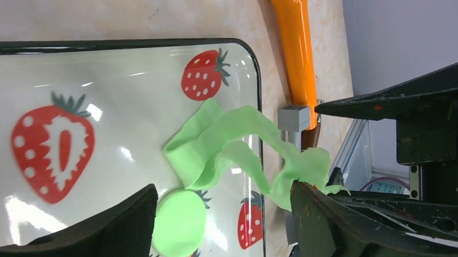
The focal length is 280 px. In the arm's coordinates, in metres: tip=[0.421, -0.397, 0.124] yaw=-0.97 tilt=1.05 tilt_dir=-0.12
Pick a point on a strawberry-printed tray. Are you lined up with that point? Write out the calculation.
Strawberry-printed tray: at (71, 109)
Where the gripper would land if it went straight down: (133, 165)
Offset right in the image: about -0.042 m
Offset up in the image: about 0.042 m
Image right, in the arm's axes = (cos(yaw), sin(yaw)) = (cos(-0.97), sin(-0.97)) = (0.565, -0.825)
Image up, in the arm's axes = (-sin(yaw), cos(yaw)) = (0.825, 0.565)
Move = offset right * image right + offset up * image up = -0.042 * (0.565, -0.825) + 0.042 * (0.825, 0.565) = (0.011, 0.058) m
Target = tip + move = (0.421, -0.397) + (0.011, 0.058) = (0.432, -0.339) m
Distance to move = sqrt(0.011^2 + 0.058^2) = 0.059 m
Lined up (within 0.02 m)? 0.059 >= 0.02, so no
